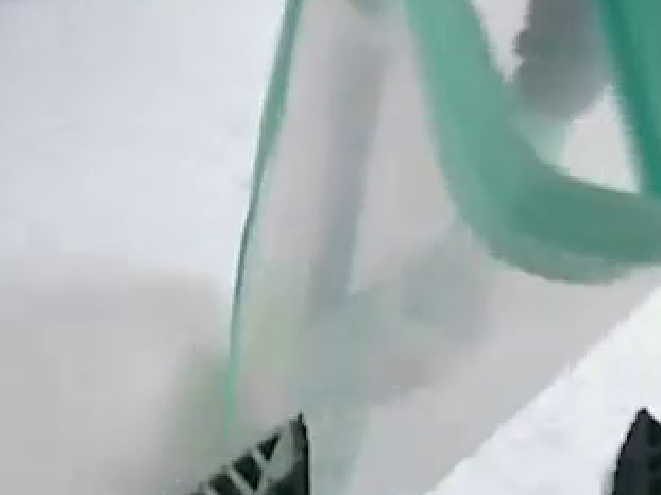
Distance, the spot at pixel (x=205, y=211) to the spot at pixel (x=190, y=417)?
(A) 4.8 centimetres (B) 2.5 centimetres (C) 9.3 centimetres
C
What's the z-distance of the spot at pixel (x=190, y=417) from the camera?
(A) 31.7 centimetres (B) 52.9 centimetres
A
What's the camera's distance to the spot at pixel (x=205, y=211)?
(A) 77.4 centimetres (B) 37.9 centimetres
B
